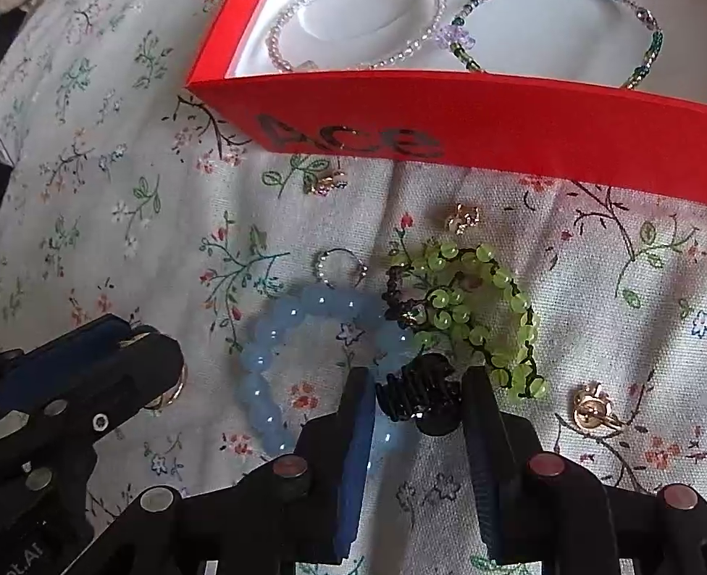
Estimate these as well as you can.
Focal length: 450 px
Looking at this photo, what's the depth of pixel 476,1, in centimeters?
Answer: Approximately 11.5 centimeters.
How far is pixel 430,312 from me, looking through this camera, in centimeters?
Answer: Estimated at 14.4 centimeters.
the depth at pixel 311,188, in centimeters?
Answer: I'd estimate 17.1 centimeters.
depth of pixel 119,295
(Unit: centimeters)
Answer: 19.6 centimeters or so.
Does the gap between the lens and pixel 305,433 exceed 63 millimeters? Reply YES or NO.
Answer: YES
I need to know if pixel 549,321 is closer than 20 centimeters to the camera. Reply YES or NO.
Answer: YES
